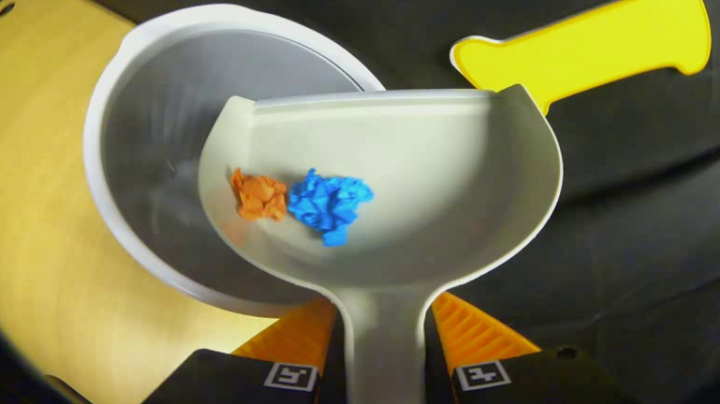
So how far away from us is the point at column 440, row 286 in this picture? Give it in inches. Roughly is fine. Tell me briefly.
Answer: Somewhere near 5 inches.
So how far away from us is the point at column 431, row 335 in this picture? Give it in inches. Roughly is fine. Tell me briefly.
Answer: Somewhere near 4 inches.
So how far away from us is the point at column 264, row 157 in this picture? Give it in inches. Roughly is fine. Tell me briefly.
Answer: Somewhere near 7 inches.
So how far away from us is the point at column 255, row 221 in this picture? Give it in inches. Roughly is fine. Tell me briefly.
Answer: Somewhere near 6 inches.
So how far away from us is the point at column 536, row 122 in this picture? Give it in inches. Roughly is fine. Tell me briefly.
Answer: Somewhere near 6 inches.
